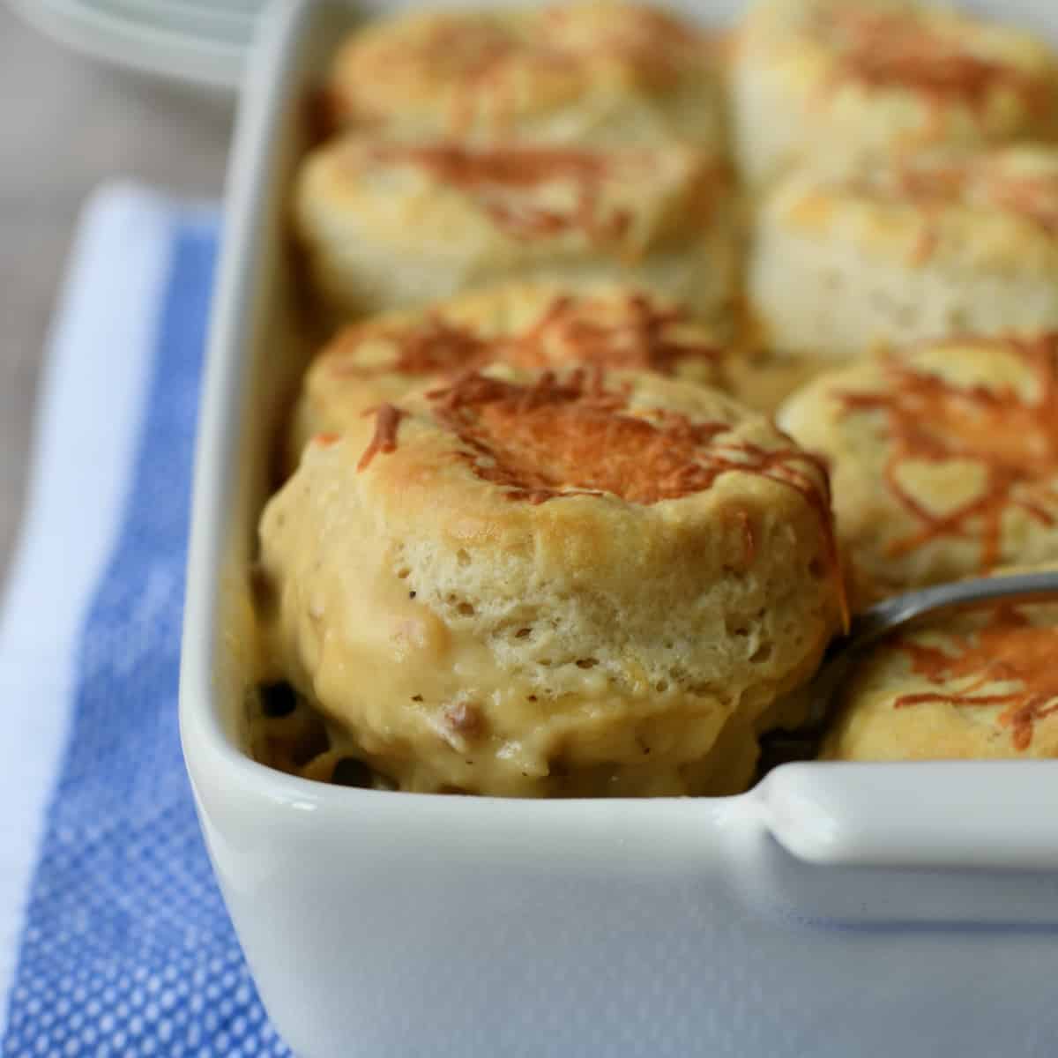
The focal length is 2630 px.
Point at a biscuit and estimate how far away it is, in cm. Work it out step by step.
Pixel: (552, 585)
Edge pixels: (269, 593), (840, 577)
Size in pixels = sqrt((840 - 269)^2 + (593 - 577)^2) = 571 px
Real size ≈ 7.2 cm
Distance = focal length * real size / size in pixels = 2630 * 7.2 / 571 = 33.2 cm
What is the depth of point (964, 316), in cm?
44.7
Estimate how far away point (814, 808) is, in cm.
29.5
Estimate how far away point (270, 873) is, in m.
0.313
